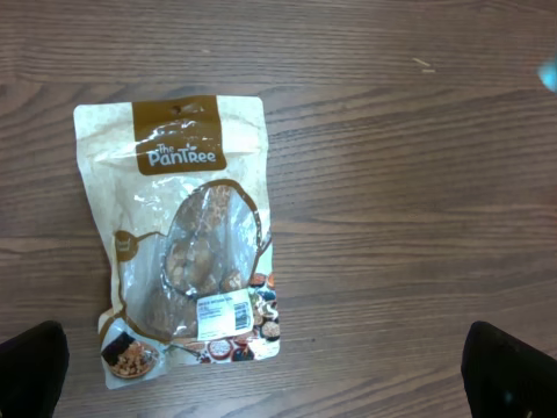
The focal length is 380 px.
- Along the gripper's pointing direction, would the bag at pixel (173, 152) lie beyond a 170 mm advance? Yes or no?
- yes
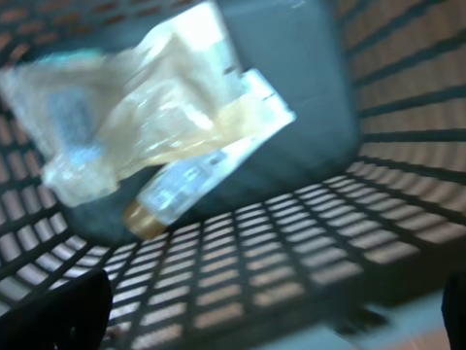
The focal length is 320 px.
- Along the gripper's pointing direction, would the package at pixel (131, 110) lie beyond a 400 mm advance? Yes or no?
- no
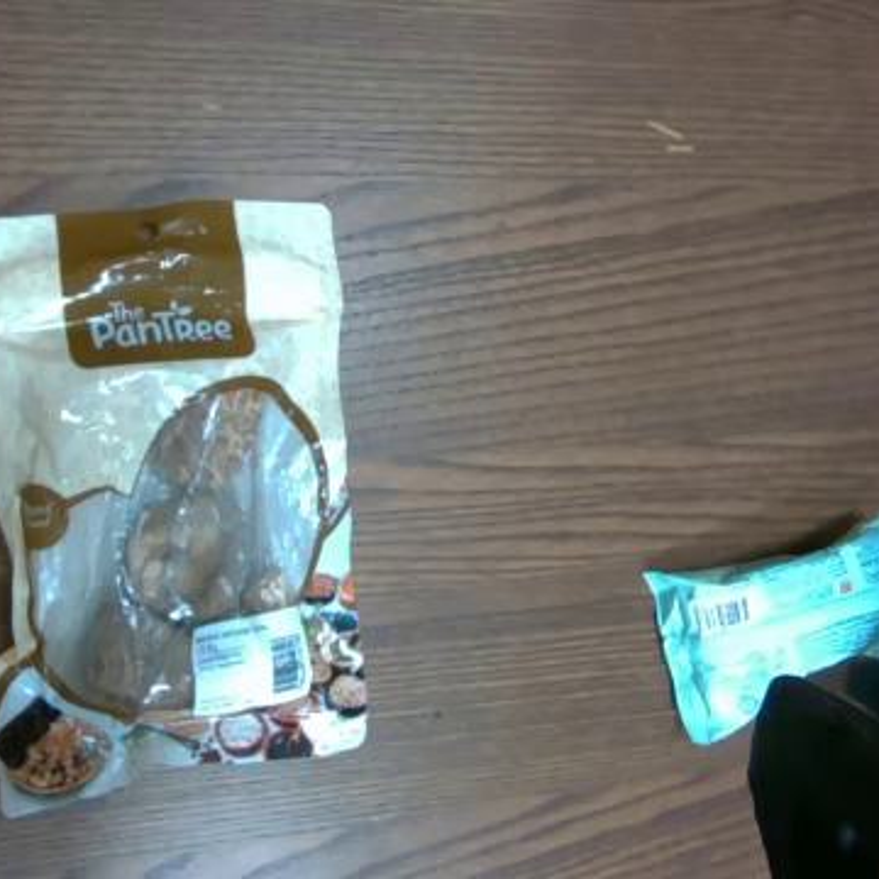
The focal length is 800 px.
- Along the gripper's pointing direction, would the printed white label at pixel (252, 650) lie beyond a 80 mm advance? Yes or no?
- yes
